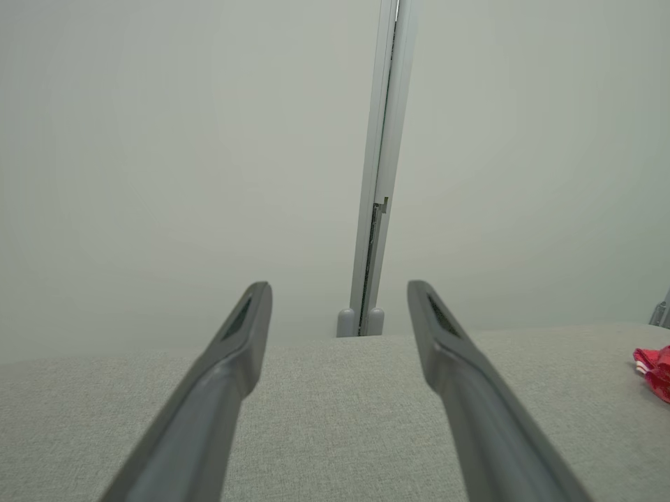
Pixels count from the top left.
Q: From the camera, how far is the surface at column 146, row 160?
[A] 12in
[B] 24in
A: B
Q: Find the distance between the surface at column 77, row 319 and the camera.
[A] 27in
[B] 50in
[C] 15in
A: A
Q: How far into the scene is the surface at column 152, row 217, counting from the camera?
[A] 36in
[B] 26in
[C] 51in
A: B
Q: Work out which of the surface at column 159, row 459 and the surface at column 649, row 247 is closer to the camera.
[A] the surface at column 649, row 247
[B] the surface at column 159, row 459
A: B
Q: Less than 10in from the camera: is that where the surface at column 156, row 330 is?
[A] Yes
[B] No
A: B
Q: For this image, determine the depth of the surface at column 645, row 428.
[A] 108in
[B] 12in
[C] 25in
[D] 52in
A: B
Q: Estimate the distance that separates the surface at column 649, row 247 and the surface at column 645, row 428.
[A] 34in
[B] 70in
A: A
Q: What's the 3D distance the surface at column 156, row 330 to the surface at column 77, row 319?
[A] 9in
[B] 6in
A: B
